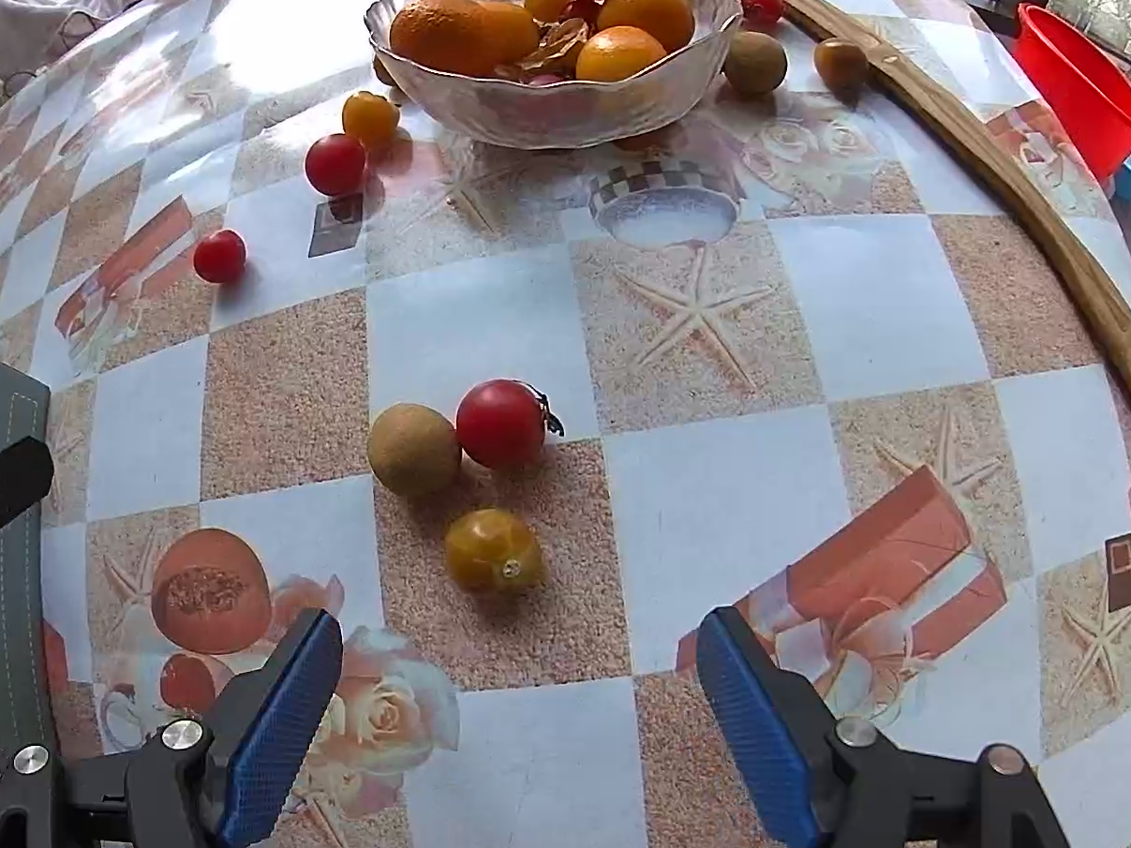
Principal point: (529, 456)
**Report the vector from the camera to the long wooden strip as three numbers in cm, with axes x right, y down, z forward.**
(16.4, -14.2, 14.6)

